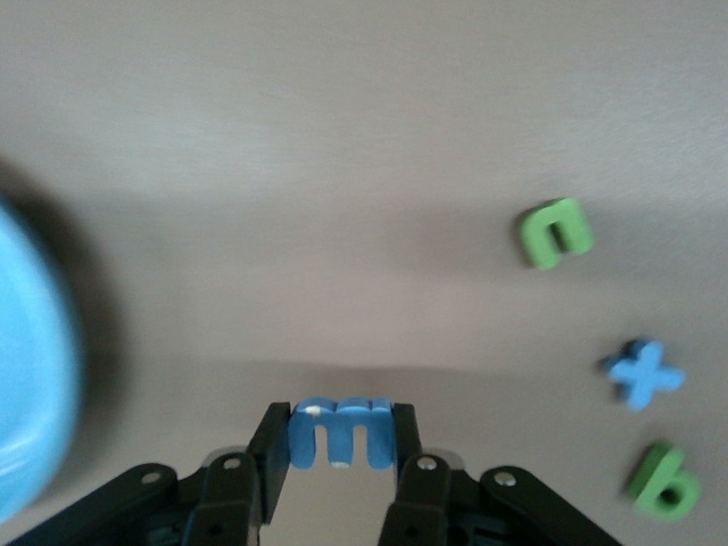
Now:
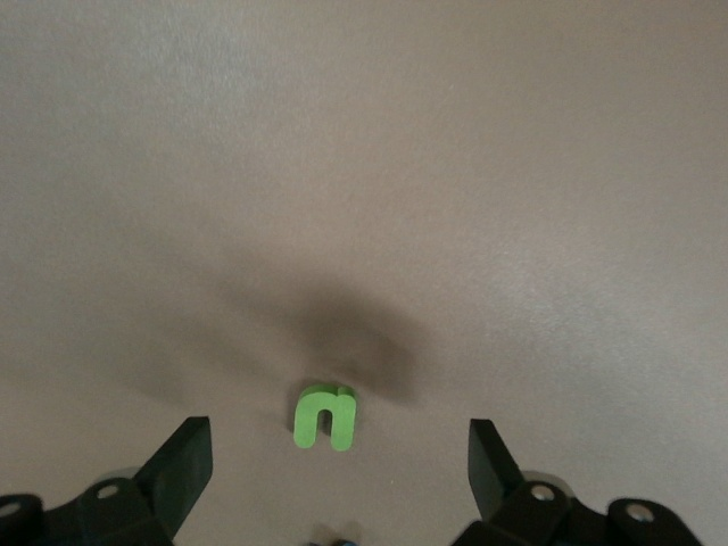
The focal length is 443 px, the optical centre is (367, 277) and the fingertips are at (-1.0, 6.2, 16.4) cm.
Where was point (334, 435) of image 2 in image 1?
[572, 240]
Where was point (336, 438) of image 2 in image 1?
[575, 242]
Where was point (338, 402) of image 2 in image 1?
[557, 209]
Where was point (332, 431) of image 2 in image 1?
[567, 240]
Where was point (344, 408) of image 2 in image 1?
[566, 212]
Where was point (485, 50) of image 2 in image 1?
out of view
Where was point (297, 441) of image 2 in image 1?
[540, 266]
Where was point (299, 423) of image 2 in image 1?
[533, 249]
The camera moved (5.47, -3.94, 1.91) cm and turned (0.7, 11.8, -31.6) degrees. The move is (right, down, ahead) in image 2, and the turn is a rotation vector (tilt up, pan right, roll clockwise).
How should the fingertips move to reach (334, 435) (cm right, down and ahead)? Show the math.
In image 1: (572, 240)
Lens distortion: small
Without the rotation = (572, 240) rotated by (-0.7, -11.8, 31.6) degrees = (462, 329)
Parallax in x = 462 − 334 = 128 px
Pixels from centre = 462 − 367 = 95 px
Depth = (focal length × move right − pixels from centre × move ahead) ÷ parallax = (443 × 5.47 − 95 × 1.91) ÷ 128 = (2423.21 − 181.45) ÷ 128 = 2241.76 ÷ 128 = 17.5 cm
Right of the camera = (x − centre x) × depth ÷ focal length = (334 − 367) × 17.5 ÷ 443 = -1.3 cm
Down from the camera = (y − centre y) × depth ÷ focal length = (435 − 277) × 17.5 ÷ 443 = 6.2 cm
Offset = (right, down, depth) − fingertips = (-1.3, 6.2, 17.5) − (-1.0, 6.2, 16.4) = (-0.3, 0.0, 1.1) cm
Between the fingers? maybe
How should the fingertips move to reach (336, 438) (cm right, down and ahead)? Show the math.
In image 1: (575, 242)
Lens distortion: small
Without the rotation = (575, 242) rotated by (-0.7, -11.8, 31.6) degrees = (463, 332)
Parallax in x = 463 − 336 = 127 px
Pixels from centre = 463 − 367 = 96 px
Depth = (focal length × move right − pixels from centre × move ahead) ÷ parallax = (443 × 5.47 − 96 × 1.91) ÷ 127 = (2423.21 − 183.36) ÷ 127 = 2239.85 ÷ 127 = 17.6 cm
Right of the camera = (x − centre x) × depth ÷ focal length = (336 − 367) × 17.6 ÷ 443 = -1.2 cm
Down from the camera = (y − centre y) × depth ÷ focal length = (438 − 277) × 17.6 ÷ 443 = 6.4 cm
Offset = (right, down, depth) − fingertips = (-1.2, 6.4, 17.6) − (-1.0, 6.2, 16.4) = (-0.2, 0.2, 1.2) cm
Between the fingers? maybe
